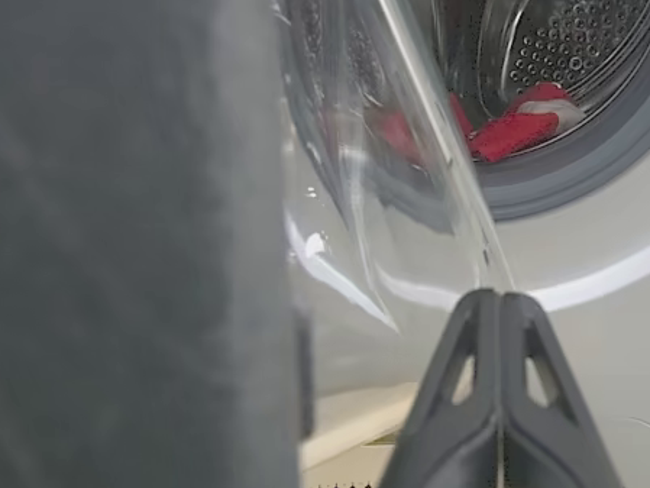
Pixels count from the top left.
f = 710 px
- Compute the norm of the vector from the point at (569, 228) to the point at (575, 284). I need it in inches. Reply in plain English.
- The segment joining the point at (569, 228) and the point at (575, 284) has a length of 1.8 inches.
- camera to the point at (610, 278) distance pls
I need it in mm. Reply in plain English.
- The camera is separated from the point at (610, 278) by 489 millimeters.
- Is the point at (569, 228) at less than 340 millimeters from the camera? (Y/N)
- N.
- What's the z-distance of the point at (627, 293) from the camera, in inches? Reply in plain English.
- The point at (627, 293) appears at a camera distance of 19.1 inches.
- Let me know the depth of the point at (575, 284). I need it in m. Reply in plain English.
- The distance from the camera to the point at (575, 284) is 0.501 meters.
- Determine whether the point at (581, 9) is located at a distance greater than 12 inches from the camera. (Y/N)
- Y.
